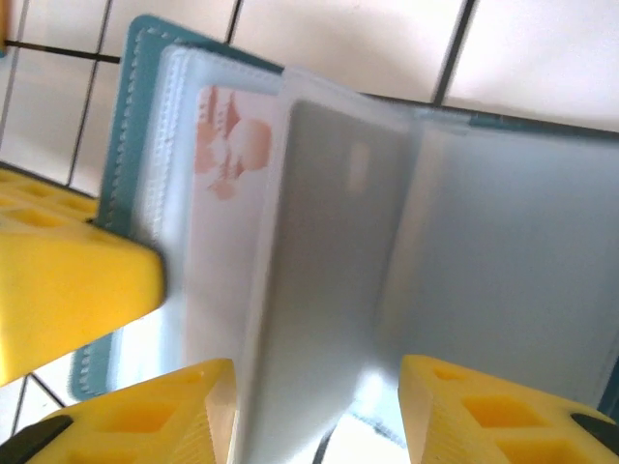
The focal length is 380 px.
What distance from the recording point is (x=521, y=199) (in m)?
0.11

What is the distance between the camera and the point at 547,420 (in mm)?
61

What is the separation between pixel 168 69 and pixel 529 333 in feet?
0.40

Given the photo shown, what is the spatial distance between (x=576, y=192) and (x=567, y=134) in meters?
0.02

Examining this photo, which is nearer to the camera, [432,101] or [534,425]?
[534,425]

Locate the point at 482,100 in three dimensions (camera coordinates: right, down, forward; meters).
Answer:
(0.053, -0.042, 0.117)

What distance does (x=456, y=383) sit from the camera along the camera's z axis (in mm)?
74

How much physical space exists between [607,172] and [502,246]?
0.106ft

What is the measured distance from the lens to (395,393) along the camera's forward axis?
0.417ft

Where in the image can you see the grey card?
(338,223)

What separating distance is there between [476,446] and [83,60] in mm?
271

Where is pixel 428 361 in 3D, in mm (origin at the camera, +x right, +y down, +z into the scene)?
(27, 28, 84)

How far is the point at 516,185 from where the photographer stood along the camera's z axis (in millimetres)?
112

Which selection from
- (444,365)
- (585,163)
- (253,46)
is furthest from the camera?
(253,46)

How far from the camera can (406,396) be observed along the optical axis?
88 millimetres

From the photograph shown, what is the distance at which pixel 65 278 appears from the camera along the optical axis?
0.08m

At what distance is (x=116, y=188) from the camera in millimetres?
94

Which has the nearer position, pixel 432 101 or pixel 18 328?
pixel 18 328
